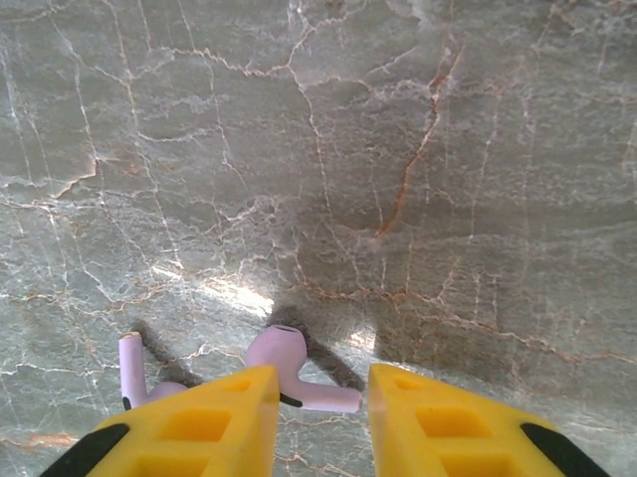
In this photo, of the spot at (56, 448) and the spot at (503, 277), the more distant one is the spot at (56, 448).
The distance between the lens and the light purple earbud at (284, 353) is 9.8 centimetres.
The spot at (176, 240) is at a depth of 10.4 centimetres.
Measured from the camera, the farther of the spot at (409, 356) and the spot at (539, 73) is the spot at (409, 356).
